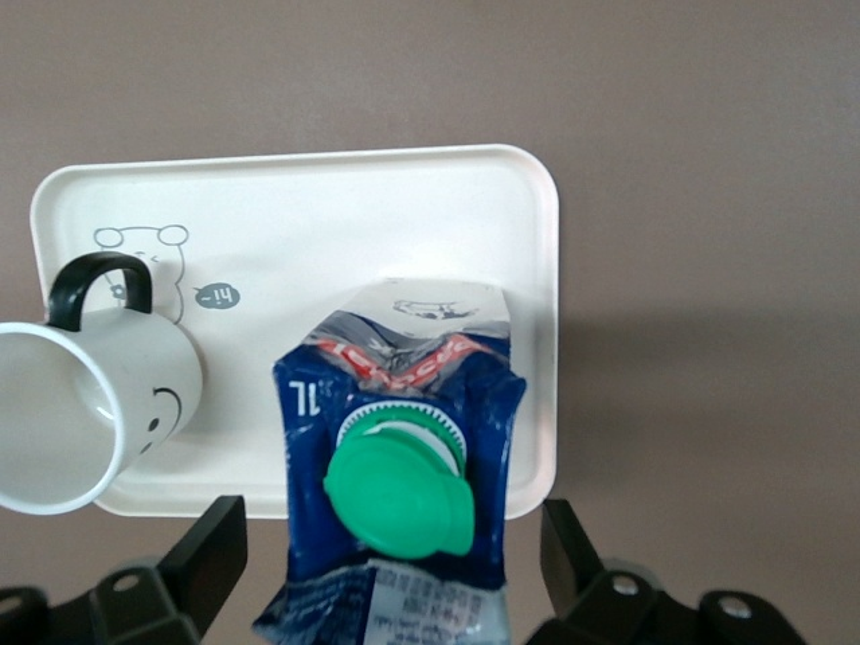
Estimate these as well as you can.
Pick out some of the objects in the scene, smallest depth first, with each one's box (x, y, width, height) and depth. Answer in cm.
1. blue pouch with green cap: [254, 280, 271, 365], 11.8 cm
2. white tray: [31, 145, 527, 374], 31.1 cm
3. white mug: [0, 251, 203, 264], 31.6 cm

